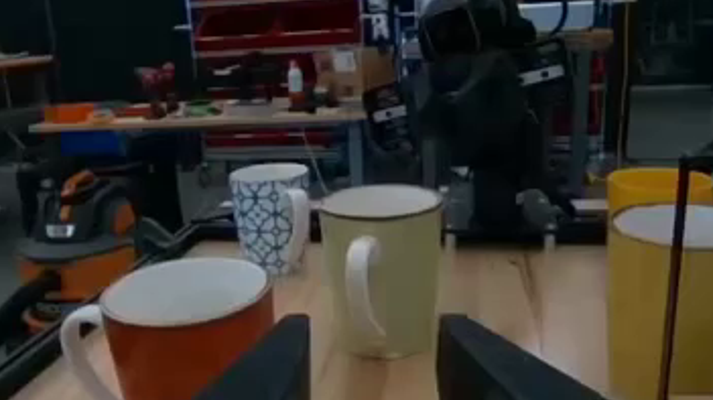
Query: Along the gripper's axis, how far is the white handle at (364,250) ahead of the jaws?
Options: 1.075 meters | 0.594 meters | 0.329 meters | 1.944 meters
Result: 0.329 meters
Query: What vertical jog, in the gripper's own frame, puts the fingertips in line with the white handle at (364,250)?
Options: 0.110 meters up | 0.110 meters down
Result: 0.110 meters down
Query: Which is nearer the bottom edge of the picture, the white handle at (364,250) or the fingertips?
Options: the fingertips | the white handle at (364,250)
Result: the fingertips
